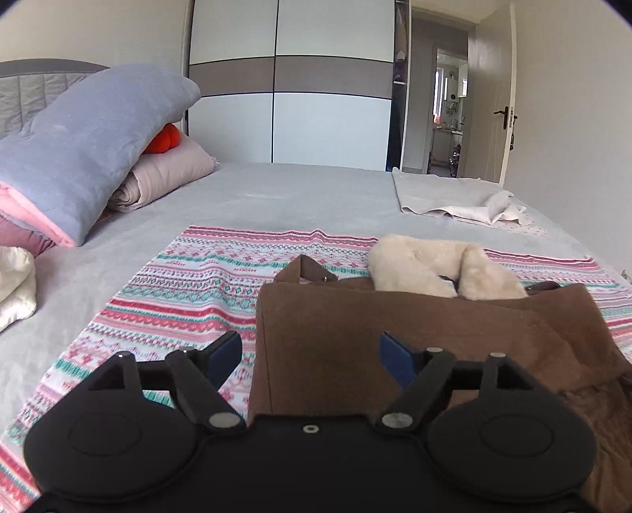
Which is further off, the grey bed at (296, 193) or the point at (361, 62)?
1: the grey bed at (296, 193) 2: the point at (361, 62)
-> 2
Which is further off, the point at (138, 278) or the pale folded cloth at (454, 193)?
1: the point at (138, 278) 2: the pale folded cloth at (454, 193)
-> 2
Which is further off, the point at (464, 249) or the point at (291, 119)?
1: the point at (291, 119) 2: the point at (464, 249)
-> 1
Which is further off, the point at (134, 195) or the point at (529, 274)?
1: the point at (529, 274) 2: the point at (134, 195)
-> 2
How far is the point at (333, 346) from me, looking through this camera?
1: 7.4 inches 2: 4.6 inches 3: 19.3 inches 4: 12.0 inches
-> 4
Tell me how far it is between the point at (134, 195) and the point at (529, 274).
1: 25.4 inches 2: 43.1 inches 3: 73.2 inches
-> 2
